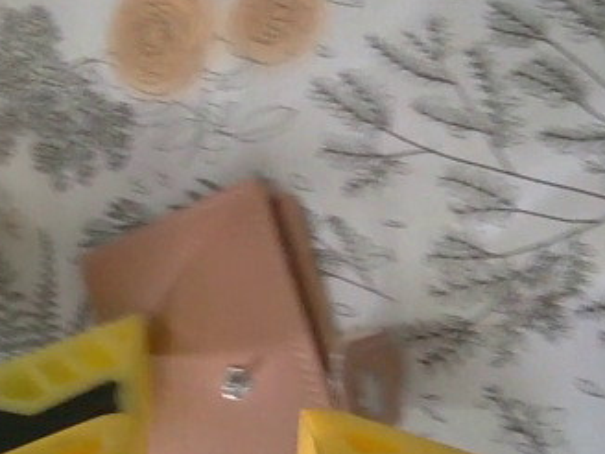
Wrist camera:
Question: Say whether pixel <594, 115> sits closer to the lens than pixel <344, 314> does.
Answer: yes

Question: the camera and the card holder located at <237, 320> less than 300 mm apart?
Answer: yes

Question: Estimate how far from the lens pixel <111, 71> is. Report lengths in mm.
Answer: 234 mm

